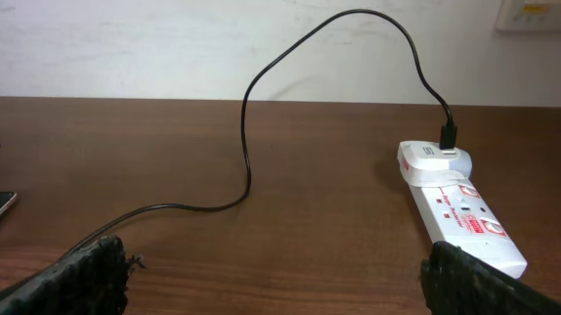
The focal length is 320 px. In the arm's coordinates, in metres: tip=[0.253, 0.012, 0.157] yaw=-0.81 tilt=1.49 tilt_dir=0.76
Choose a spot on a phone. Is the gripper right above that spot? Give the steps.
Phone: at (4, 198)
Spot straight below the gripper: below the picture
Gap right in the picture ~ -0.327 m
Gap up in the picture ~ 0.219 m
Picture right, in the arm's axes = (cos(yaw), sin(yaw)) = (cos(-0.81), sin(-0.81)) = (0.689, -0.724)
Picture up, in the arm's axes = (-sin(yaw), cos(yaw)) = (0.724, 0.689)
Move = gap right * picture right + gap up * picture up = -0.327 * (0.689, -0.724) + 0.219 * (0.724, 0.689) = (-0.067, 0.388) m
Target = tip + move = (0.253, 0.012) + (-0.067, 0.388) = (0.186, 0.400) m
Length of the move = sqrt((-0.067)**2 + 0.388**2) = 0.394 m
Lined up (within 0.02 m)? 0.394 >= 0.02, so no
